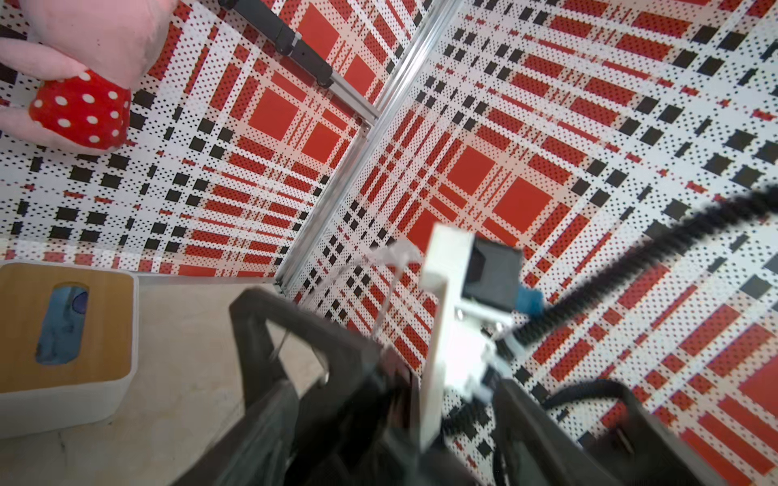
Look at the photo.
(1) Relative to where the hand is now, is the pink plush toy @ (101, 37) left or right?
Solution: I'm going with left.
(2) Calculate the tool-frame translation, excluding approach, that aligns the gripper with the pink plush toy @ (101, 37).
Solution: The gripper should go 274 millimetres to the left and 131 millimetres up.
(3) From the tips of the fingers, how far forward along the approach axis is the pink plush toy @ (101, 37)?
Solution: 247 millimetres from the fingertips.
